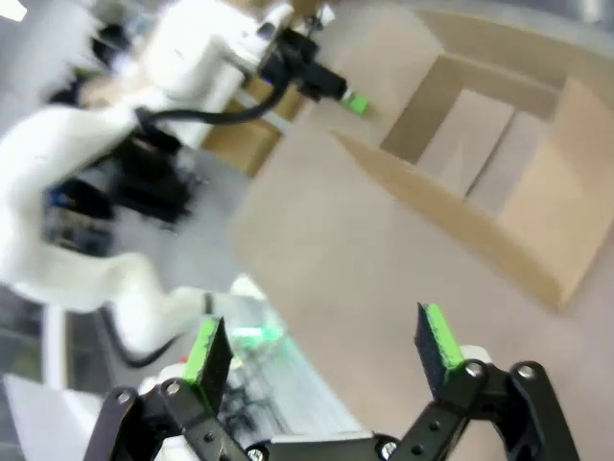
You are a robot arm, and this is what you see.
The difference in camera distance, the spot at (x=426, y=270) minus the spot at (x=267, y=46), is 90 mm.
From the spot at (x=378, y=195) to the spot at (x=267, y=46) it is 333 mm.
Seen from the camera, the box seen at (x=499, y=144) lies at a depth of 503 mm.
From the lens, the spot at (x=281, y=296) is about 713 mm away.
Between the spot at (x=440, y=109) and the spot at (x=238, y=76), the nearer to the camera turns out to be the spot at (x=440, y=109).
